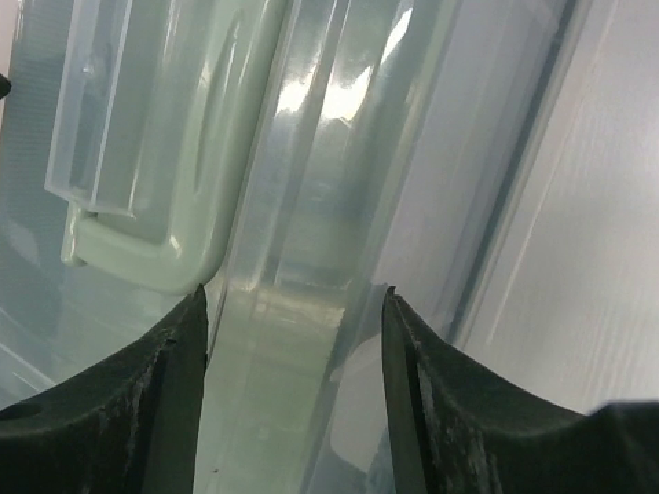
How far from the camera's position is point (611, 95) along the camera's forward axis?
10.53 inches

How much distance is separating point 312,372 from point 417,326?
0.034 m

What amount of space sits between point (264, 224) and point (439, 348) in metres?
0.054

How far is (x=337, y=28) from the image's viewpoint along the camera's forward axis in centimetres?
12.3

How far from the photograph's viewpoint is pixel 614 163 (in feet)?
0.887

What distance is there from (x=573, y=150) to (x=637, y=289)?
0.077 meters

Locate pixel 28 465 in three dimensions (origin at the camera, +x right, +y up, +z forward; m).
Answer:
(-0.029, -0.021, 0.052)

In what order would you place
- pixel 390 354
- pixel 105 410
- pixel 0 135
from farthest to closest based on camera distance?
pixel 0 135
pixel 390 354
pixel 105 410

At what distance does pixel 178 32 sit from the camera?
15.0 centimetres

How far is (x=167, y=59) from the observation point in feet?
0.500

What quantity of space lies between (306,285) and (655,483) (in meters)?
0.104

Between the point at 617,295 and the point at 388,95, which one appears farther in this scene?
the point at 617,295

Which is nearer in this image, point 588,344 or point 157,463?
point 157,463

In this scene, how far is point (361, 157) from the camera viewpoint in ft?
0.412

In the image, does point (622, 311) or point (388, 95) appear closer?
point (388, 95)

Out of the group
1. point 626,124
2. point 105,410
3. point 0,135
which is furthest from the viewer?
point 626,124

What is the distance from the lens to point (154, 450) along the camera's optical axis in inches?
3.55

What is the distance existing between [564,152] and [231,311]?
0.213 meters

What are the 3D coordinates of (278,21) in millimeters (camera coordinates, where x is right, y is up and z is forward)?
(-12, 55, 130)

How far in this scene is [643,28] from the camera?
10.16 inches

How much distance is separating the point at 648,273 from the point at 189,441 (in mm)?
246

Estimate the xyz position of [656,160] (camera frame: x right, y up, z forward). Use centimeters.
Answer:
(15.9, 4.2, 26.2)

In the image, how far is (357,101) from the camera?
0.124 m
